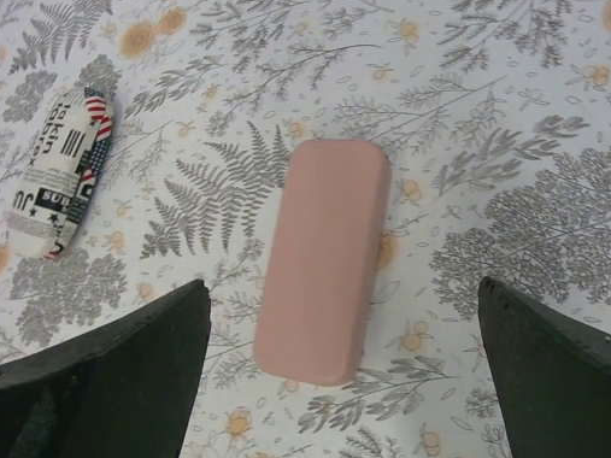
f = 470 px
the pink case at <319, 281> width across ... 7.2cm.
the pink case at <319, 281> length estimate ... 16.2cm.
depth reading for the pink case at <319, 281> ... 30.7cm.
